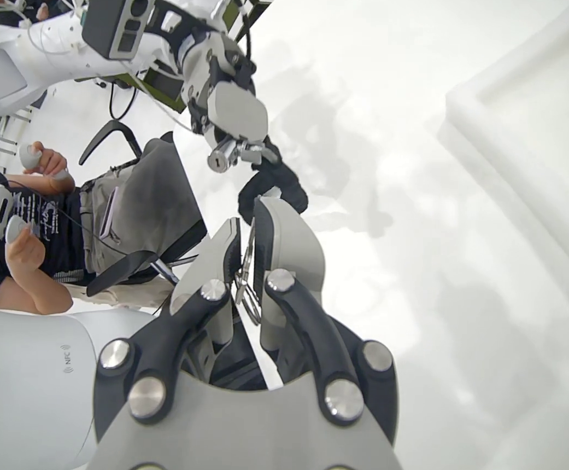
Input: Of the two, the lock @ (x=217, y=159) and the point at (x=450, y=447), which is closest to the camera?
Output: lock @ (x=217, y=159)
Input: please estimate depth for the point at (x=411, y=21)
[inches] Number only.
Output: 14.0
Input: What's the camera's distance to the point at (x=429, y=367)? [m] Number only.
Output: 0.307
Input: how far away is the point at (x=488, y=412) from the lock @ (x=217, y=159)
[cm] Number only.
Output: 36.5
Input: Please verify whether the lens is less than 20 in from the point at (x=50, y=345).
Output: yes
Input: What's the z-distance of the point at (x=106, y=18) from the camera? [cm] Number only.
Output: 16.7
